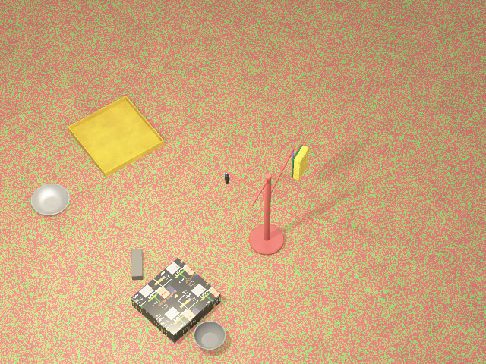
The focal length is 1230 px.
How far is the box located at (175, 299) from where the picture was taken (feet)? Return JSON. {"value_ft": 11.9}
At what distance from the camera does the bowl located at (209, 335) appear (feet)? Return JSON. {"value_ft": 11.8}
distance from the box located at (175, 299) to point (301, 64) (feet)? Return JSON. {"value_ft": 3.4}
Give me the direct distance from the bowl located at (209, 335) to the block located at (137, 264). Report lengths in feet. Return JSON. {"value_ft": 1.1}
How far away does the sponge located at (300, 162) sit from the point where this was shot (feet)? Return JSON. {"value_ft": 12.2}
